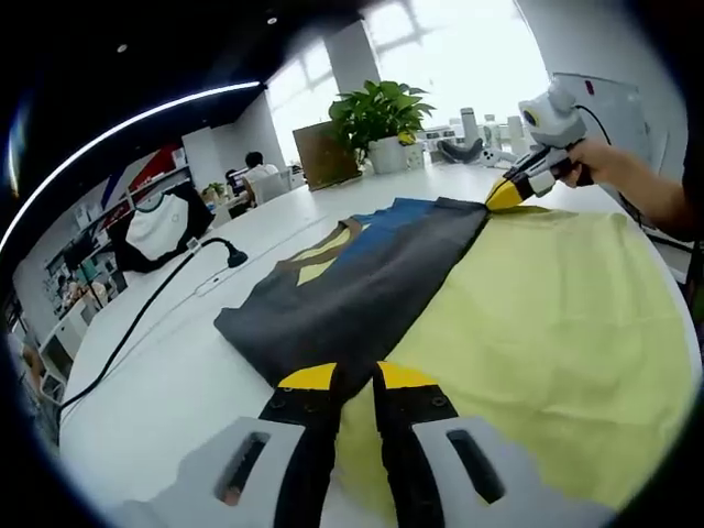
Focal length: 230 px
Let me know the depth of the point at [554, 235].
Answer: Roughly 19.0 centimeters.
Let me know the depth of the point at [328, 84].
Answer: Roughly 244.4 centimeters.
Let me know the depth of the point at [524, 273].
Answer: Roughly 16.0 centimeters.
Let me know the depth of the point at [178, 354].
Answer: Roughly 17.1 centimeters.
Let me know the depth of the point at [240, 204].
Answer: Roughly 273.9 centimeters.
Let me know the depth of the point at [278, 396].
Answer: Roughly 7.6 centimeters.
